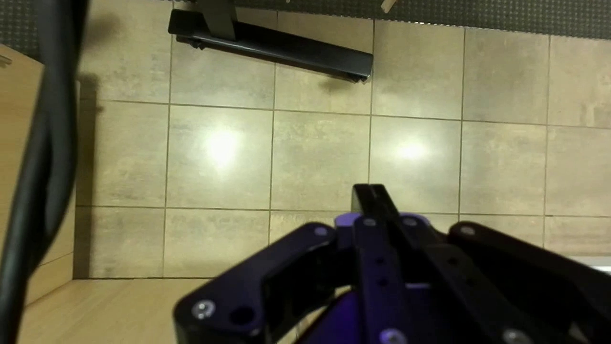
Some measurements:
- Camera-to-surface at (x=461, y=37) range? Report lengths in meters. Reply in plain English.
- Around 1.297 metres.
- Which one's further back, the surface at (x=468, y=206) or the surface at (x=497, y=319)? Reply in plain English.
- The surface at (x=468, y=206).
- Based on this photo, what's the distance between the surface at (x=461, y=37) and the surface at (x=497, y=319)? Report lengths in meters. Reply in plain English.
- About 1.434 metres apart.
